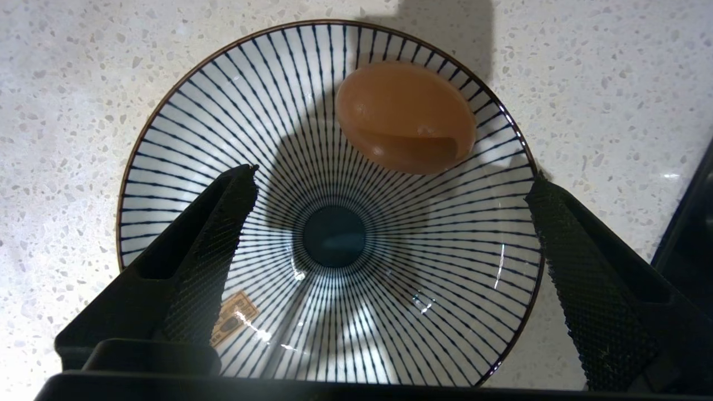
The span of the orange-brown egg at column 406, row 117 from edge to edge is 6 cm.
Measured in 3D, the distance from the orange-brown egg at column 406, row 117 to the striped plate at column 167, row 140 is 10 cm.
